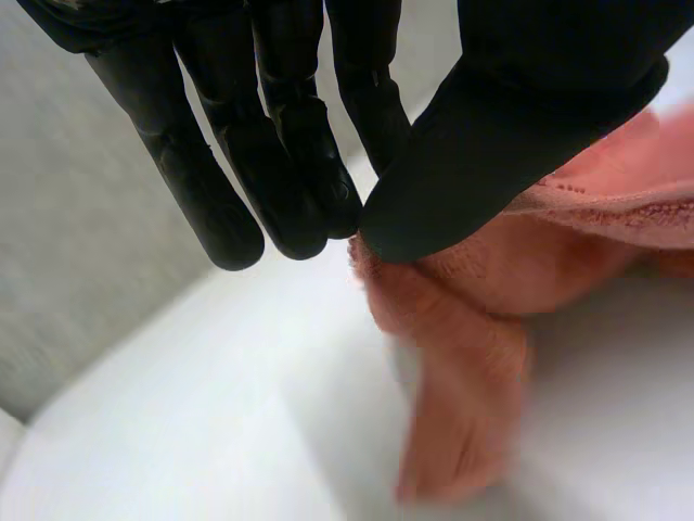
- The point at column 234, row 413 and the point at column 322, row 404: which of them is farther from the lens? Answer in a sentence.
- The more distant is the point at column 234, row 413.
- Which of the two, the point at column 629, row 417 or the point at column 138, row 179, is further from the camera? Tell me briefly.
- The point at column 138, row 179, I'd say.
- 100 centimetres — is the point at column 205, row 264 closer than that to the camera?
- yes
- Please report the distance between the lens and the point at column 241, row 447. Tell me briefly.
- Depth: 31.4 centimetres.
